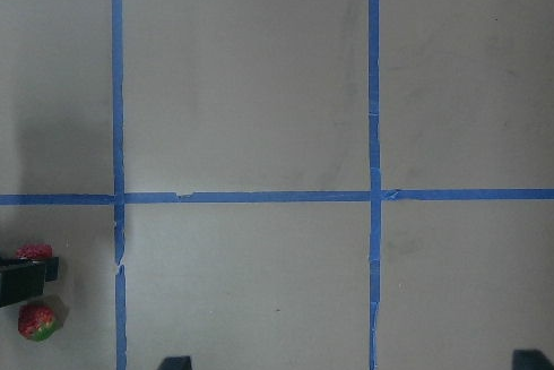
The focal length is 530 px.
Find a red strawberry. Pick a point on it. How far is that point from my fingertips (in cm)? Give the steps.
Where the fingertips would meet: pixel (349, 366), depth ~ 16.0 cm
Red strawberry: pixel (37, 319), depth ~ 48.1 cm
Ahead = object depth - fingertip depth = 48.1 - 16.0 = 32.1 cm
Right of the fingertips ~ -26.1 cm
Down from the fingertips ~ 7.3 cm
Total distance = sqrt(ahead**2 + right**2 + down**2) = sqrt(32.1**2 + (-26.1)**2 + 7.3**2) = 42.0 cm
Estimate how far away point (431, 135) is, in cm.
49.4
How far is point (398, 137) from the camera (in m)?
0.495
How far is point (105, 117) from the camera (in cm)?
49.6
